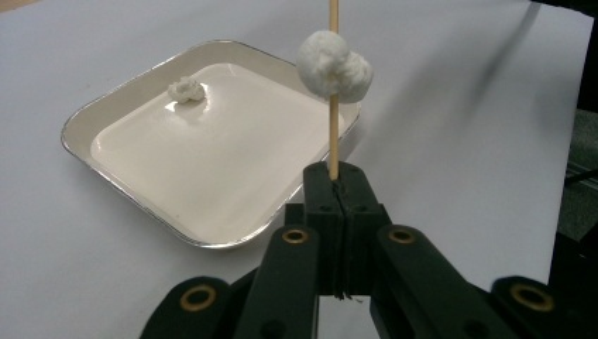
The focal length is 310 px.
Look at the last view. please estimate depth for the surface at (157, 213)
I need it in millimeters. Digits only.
165
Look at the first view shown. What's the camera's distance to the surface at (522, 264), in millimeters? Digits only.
158
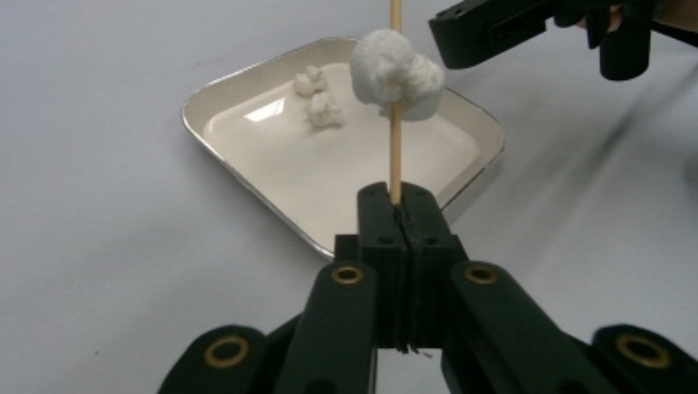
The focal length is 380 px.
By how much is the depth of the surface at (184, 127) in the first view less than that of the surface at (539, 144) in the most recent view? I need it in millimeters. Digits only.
46
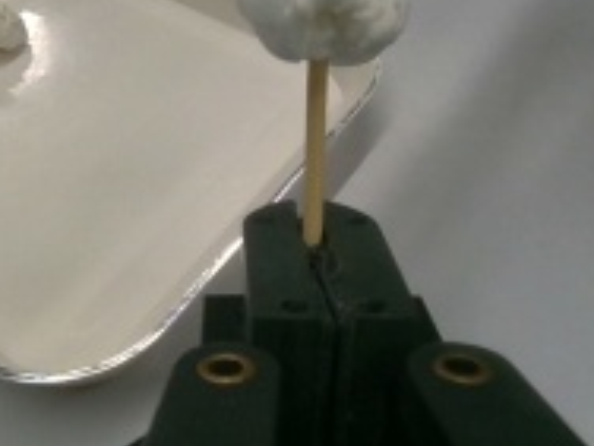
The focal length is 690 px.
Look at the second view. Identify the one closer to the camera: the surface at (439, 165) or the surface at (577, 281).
surface at (577, 281)
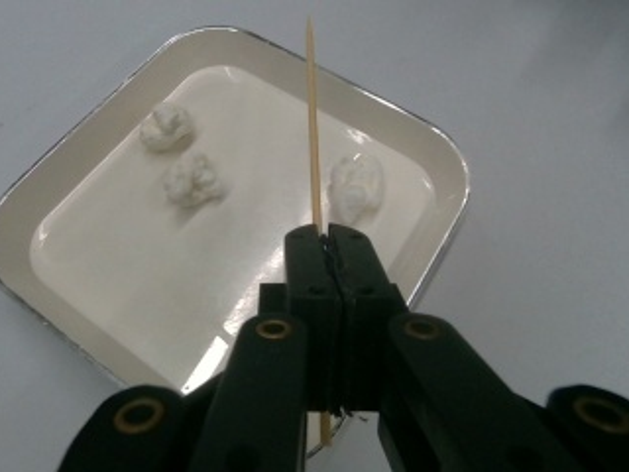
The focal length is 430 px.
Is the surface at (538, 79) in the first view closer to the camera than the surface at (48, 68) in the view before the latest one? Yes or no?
no
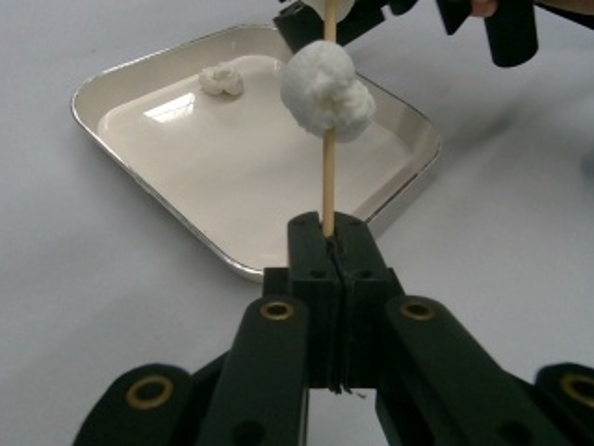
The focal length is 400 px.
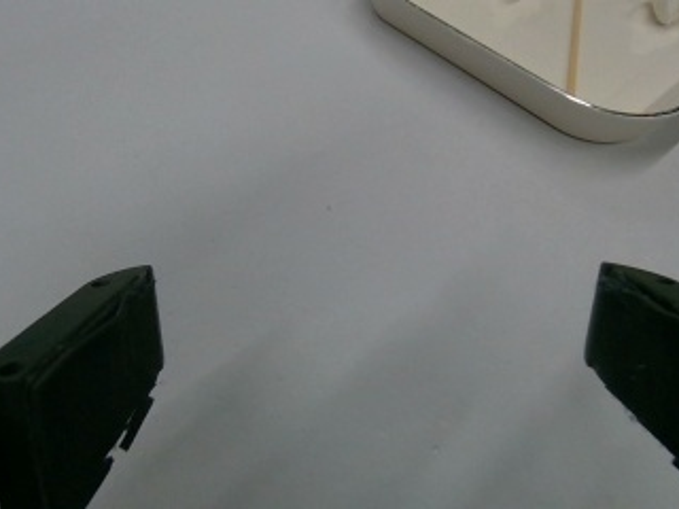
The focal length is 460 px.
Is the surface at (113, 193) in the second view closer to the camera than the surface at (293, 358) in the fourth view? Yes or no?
no
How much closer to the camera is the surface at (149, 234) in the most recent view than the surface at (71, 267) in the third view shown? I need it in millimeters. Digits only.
29
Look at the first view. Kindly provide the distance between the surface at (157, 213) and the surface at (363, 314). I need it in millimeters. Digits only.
117
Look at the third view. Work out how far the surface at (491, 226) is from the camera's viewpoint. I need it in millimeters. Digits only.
194
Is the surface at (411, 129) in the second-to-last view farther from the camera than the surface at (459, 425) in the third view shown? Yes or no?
yes
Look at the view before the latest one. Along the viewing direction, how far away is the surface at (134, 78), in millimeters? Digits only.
210
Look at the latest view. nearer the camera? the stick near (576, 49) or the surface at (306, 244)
surface at (306, 244)
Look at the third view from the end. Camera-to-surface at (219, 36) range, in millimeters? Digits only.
197
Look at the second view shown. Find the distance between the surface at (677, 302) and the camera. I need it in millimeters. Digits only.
188
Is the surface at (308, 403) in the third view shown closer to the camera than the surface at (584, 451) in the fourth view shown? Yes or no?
no
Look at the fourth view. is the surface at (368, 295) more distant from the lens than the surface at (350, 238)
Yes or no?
no
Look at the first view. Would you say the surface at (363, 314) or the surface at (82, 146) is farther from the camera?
surface at (82, 146)
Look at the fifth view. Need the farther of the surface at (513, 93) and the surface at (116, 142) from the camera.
surface at (513, 93)
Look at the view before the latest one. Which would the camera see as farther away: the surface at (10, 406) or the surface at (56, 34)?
surface at (56, 34)
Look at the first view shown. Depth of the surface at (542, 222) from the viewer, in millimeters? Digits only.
175
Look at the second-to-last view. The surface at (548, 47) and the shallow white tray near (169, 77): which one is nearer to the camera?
shallow white tray near (169, 77)
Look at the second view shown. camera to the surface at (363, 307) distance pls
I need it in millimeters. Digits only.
63
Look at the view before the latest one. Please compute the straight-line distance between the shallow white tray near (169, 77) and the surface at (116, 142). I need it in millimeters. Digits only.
57
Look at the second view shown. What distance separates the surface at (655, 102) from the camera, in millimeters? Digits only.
314
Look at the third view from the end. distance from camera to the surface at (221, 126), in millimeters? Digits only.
193
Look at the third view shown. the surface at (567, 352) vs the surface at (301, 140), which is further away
surface at (301, 140)
